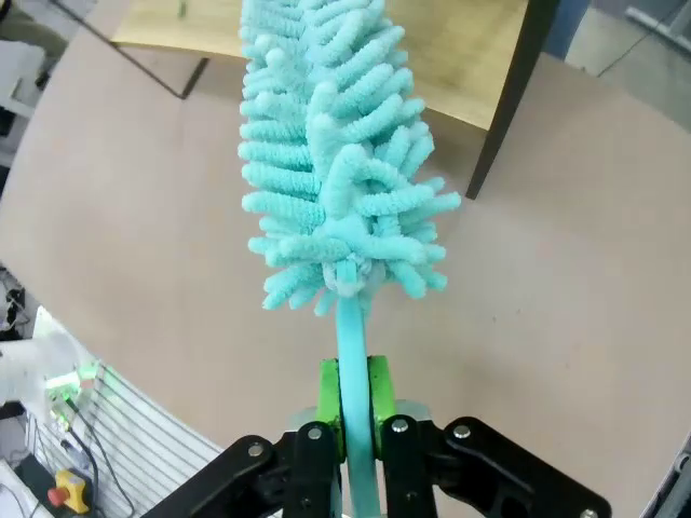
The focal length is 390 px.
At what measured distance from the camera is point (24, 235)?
1.715 ft

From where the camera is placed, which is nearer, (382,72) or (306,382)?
(382,72)

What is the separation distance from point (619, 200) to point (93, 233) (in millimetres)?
644

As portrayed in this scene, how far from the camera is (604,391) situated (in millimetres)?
301

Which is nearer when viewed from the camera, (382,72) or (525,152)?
(382,72)

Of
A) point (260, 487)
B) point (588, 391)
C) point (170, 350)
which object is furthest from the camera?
point (170, 350)

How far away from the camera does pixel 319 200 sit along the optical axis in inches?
4.76

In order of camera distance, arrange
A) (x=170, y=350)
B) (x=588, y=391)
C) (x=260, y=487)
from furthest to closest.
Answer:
(x=170, y=350), (x=588, y=391), (x=260, y=487)

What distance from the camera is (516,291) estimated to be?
336mm

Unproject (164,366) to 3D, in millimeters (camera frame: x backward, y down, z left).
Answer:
(-445, 117, 215)

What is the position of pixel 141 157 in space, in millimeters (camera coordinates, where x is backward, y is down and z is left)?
(-458, -150, 258)

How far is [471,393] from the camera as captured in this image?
33.9 cm

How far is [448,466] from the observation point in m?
0.09

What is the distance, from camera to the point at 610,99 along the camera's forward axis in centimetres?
32.3

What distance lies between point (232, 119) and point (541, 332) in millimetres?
398

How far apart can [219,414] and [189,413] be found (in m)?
0.04

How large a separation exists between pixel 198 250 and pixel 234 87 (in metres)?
0.20

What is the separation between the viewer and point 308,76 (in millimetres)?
123

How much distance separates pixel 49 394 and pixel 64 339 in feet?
0.35

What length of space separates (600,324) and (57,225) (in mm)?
714

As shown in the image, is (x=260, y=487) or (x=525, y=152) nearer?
(x=260, y=487)

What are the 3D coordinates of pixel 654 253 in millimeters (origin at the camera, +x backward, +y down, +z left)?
(-300, -18, -312)

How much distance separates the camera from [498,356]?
33.5 cm
